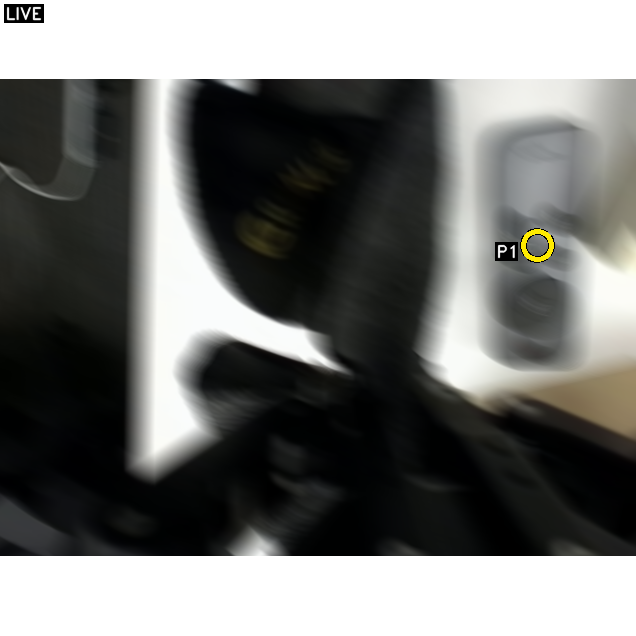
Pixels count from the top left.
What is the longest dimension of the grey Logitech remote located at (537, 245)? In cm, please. I'd guess 14.3 cm.
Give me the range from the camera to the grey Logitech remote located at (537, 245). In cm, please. It's roughly 27.8 cm from the lens.
